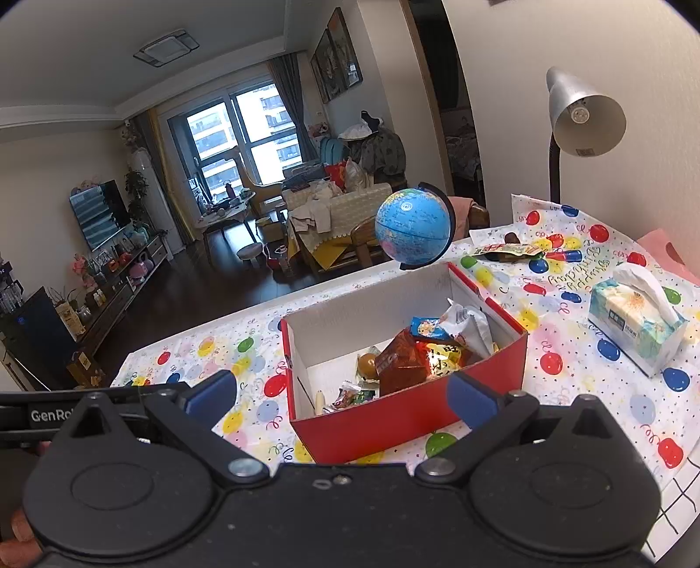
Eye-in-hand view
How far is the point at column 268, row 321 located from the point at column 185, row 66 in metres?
4.4
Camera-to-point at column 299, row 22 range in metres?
2.5
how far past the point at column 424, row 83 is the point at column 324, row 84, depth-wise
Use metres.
1.5
